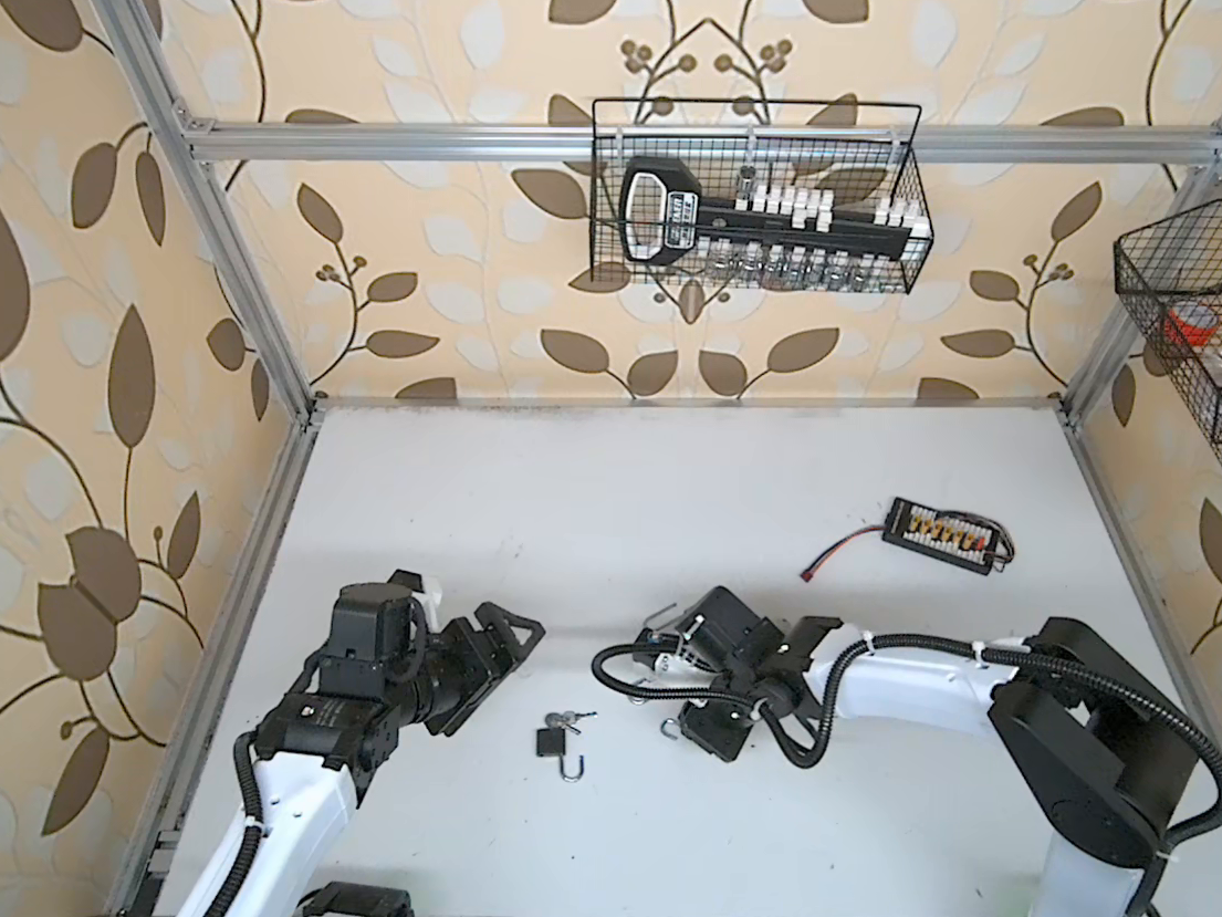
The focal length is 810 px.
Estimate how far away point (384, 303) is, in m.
1.134
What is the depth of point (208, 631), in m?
1.037
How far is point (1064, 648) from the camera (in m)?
0.510
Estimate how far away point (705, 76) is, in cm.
89.1
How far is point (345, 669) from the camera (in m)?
0.620
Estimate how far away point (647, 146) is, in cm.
92.4
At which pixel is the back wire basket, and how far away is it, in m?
(776, 196), 0.832 m
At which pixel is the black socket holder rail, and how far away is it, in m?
(666, 206), 0.851 m
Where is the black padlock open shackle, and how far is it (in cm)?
(550, 741), 89.9 cm
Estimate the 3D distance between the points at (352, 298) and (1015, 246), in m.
0.890
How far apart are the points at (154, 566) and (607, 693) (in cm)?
57.2
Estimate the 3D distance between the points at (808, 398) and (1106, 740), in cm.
81.9
